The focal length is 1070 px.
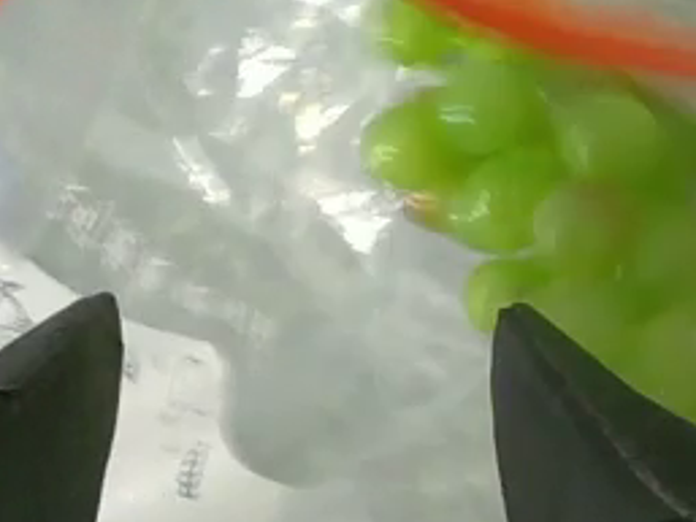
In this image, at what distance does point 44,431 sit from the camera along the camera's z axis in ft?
0.373

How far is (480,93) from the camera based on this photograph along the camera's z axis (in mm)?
186

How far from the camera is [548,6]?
233 mm

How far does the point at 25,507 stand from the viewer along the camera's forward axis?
0.354 ft

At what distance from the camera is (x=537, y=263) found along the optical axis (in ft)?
0.602

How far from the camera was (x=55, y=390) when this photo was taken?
0.117 metres

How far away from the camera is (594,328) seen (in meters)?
0.184

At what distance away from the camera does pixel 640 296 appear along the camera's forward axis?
186mm

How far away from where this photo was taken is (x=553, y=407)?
107mm
